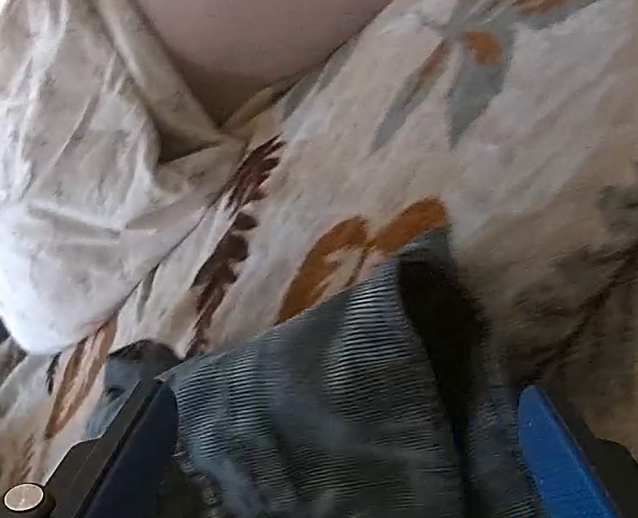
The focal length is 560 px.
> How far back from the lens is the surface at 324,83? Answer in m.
Around 0.406 meters.
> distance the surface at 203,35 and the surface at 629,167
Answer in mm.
Around 367 millimeters.
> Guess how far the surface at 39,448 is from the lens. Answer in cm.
Around 52.4 centimeters.
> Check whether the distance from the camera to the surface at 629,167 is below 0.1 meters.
No.
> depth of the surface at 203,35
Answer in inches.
Around 17.1 inches.
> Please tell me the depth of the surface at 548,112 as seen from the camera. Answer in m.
Around 0.219 meters.
